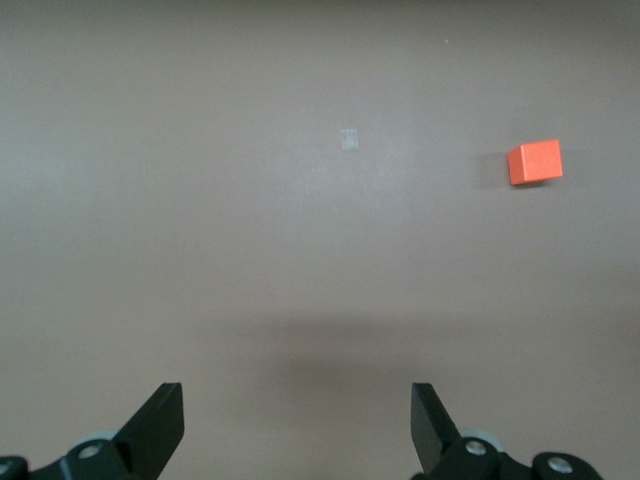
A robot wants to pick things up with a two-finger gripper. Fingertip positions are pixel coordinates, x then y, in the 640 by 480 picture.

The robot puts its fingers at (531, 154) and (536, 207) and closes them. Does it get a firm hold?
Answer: No

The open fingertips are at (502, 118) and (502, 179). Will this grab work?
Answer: No

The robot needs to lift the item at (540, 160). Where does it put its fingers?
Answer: [[528, 137], [530, 191]]

